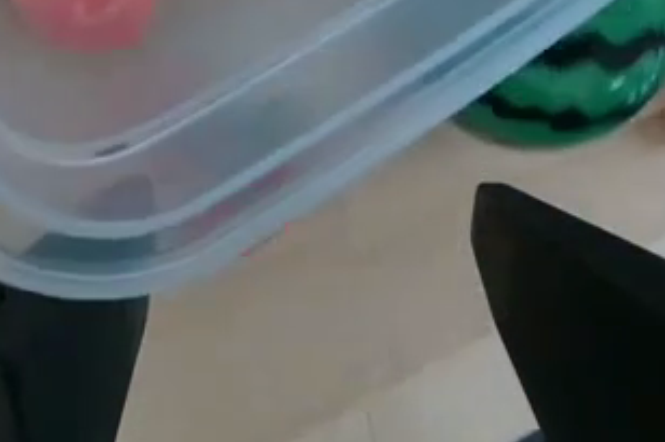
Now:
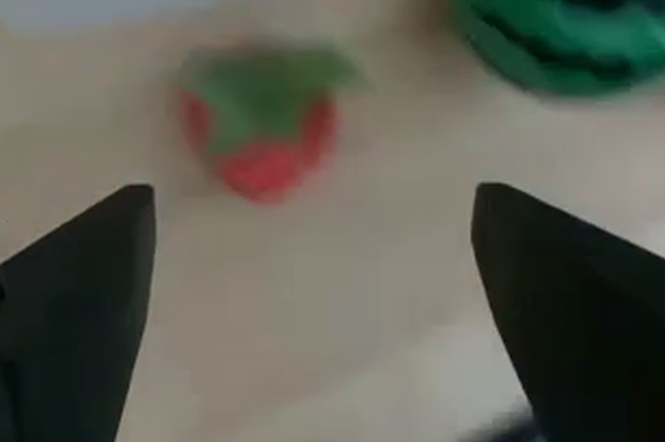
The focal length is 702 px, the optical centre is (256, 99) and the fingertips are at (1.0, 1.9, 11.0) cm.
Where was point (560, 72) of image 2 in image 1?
[521, 125]
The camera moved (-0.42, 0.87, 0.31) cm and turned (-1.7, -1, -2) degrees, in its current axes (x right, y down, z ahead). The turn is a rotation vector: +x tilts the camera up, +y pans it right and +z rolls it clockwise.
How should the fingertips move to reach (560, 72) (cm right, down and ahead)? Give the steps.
Match in image 1: (521, 125)
Lens distortion: small
Corrected for the turn = (521, 125) rotated by (1.7, 1, 2) degrees = (534, 114)
Shift in y = 114 - 72 = 42 px
Pixels from centre = 114 - 99 = 15 px
Depth = (focal length × move down - pixels from centre × move ahead) / shift = (702 × 0.87 - 15 × 0.31) / 42 = (610.74 - 4.65) / 42 = 606.09 / 42 = 14.4 cm
Right of the camera = (x - centre x) × depth / focal length = (560 - 256) × 14.4 / 702 = 6.2 cm
Down from the camera = (y - centre y) × depth / focal length = (72 - 99) × 14.4 / 702 = -0.6 cm
From the fingertips = (right, down, depth) - fingertips = (6.2, -0.6, 14.4) - (1.0, 1.9, 11.0) = (5.2, -2.5, 3.4) cm
Between the fingers? no
